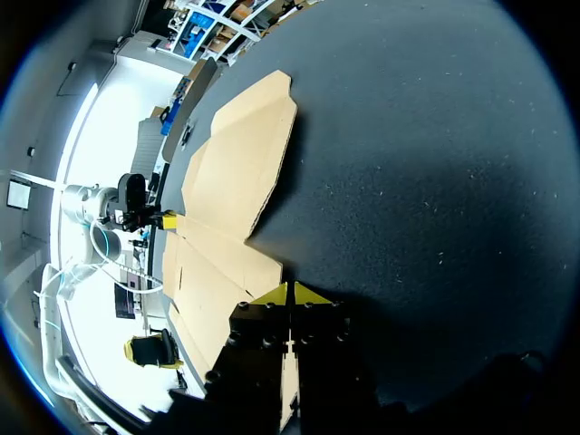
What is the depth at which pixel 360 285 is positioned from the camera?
8.1 centimetres

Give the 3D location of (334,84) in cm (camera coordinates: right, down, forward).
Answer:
(3.1, -9.8, 11.3)

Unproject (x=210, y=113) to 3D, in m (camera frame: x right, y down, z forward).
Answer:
(-0.179, -0.230, 0.348)

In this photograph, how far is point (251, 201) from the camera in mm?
145

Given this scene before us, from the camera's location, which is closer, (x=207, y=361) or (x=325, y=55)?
(x=325, y=55)

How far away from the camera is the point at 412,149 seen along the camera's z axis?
73 millimetres

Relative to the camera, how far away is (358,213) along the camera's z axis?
0.089m

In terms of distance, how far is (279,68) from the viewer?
0.178m

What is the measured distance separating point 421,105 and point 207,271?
23.3 centimetres

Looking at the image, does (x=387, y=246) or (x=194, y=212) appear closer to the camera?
(x=387, y=246)

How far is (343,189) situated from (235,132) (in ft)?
0.549

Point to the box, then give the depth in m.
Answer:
[236, 172], 0.174 m

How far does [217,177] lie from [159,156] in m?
2.632

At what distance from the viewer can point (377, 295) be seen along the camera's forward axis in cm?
7.4

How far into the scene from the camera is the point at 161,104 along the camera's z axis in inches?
90.27

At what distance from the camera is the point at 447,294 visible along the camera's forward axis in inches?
2.06

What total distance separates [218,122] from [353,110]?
23.6cm

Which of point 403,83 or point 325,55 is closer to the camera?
point 403,83
